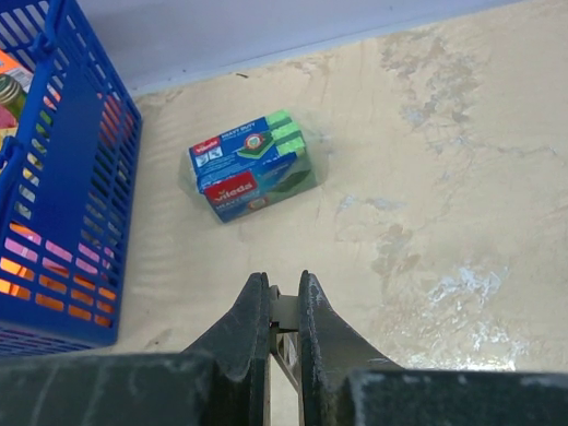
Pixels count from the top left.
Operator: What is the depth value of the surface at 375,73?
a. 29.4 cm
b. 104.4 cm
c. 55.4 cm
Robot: c.
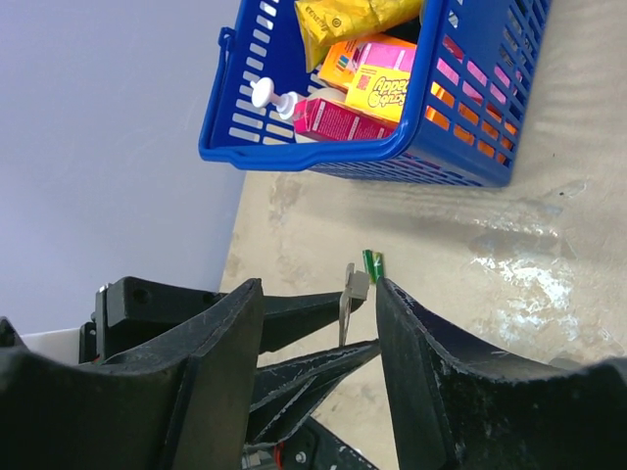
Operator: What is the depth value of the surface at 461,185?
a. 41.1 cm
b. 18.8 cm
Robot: a.
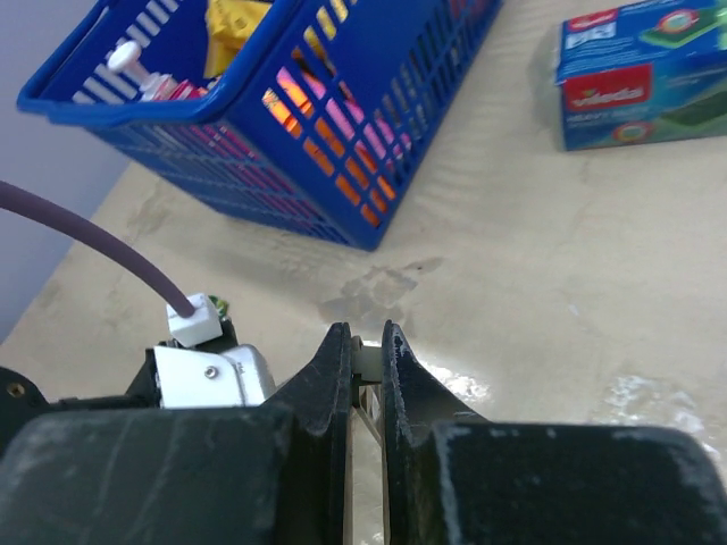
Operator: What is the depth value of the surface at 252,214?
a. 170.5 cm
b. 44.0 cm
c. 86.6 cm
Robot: b.
